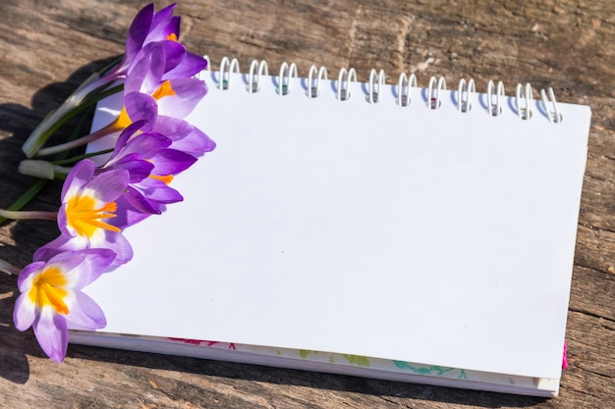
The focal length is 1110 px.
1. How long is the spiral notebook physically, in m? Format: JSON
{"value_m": 0.201}
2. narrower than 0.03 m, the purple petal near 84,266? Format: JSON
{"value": true}
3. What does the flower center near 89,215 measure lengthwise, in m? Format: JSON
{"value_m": 0.022}
